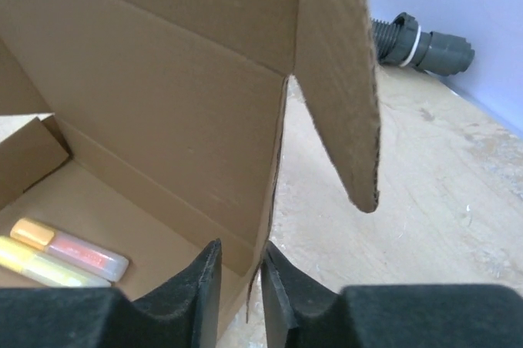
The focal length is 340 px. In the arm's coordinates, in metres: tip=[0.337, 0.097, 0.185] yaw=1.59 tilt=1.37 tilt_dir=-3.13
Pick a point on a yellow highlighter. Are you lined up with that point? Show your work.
Yellow highlighter: at (9, 253)
Where the gripper would land if lowered vertically: (236, 310)
Gap right in the picture ≈ -0.203 m
Gap up in the picture ≈ 0.043 m
Picture right, in the arm's axes = (cos(yaw), sin(yaw)) = (cos(1.59), sin(1.59)) = (-0.019, 1.000)
Picture up, in the arm's axes = (-sin(yaw), cos(yaw)) = (-1.000, -0.019)
Move = gap right × picture right + gap up × picture up = -0.203 × (-0.019, 1.000) + 0.043 × (-1.000, -0.019) = (-0.039, -0.204) m
Target = tip + move = (0.337, 0.097) + (-0.039, -0.204) = (0.298, -0.107) m
Length of the move = √((-0.039)² + (-0.204)²) = 0.208 m
Lined up (within 0.02 m)? 0.208 ≥ 0.02, so no
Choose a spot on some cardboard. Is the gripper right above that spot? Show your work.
Cardboard: at (156, 66)
Where the gripper would land if lowered vertically: (236, 310)
Gap right in the picture ≈ -0.042 m
Gap up in the picture ≈ 0.075 m
Picture right, in the arm's axes = (cos(yaw), sin(yaw)) = (cos(1.59), sin(1.59)) = (-0.019, 1.000)
Picture up, in the arm's axes = (-sin(yaw), cos(yaw)) = (-1.000, -0.019)
Move = gap right × picture right + gap up × picture up = -0.042 × (-0.019, 1.000) + 0.075 × (-1.000, -0.019) = (-0.074, -0.043) m
Target = tip + move = (0.337, 0.097) + (-0.074, -0.043) = (0.263, 0.054) m
Length of the move = √((-0.074)² + (-0.043)²) = 0.086 m
Lined up (within 0.02 m)? 0.086 ≥ 0.02, so no
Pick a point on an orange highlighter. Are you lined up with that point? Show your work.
Orange highlighter: at (93, 259)
Where the gripper would land if lowered vertically: (236, 310)
Gap right in the picture ≈ -0.129 m
Gap up in the picture ≈ 0.040 m
Picture right, in the arm's axes = (cos(yaw), sin(yaw)) = (cos(1.59), sin(1.59)) = (-0.019, 1.000)
Picture up, in the arm's axes = (-sin(yaw), cos(yaw)) = (-1.000, -0.019)
Move = gap right × picture right + gap up × picture up = -0.129 × (-0.019, 1.000) + 0.040 × (-1.000, -0.019) = (-0.038, -0.130) m
Target = tip + move = (0.337, 0.097) + (-0.038, -0.130) = (0.299, -0.033) m
Length of the move = √((-0.038)² + (-0.130)²) = 0.135 m
Lined up (within 0.02 m)? 0.135 ≥ 0.02, so no
